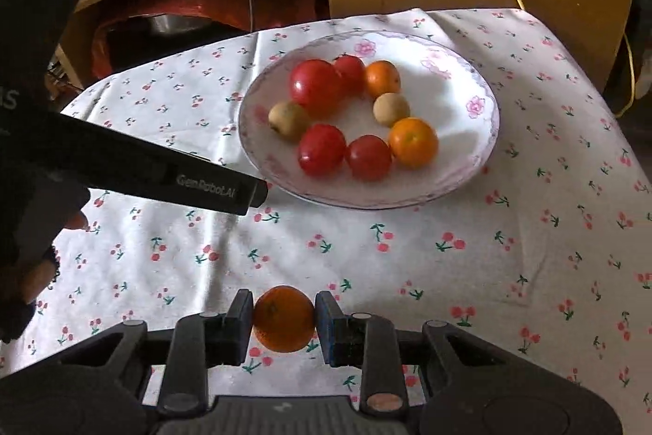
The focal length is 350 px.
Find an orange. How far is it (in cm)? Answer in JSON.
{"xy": [283, 324], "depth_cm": 13.0}
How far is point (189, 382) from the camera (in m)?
0.063
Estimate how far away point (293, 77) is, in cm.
23.7
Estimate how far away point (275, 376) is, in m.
0.173
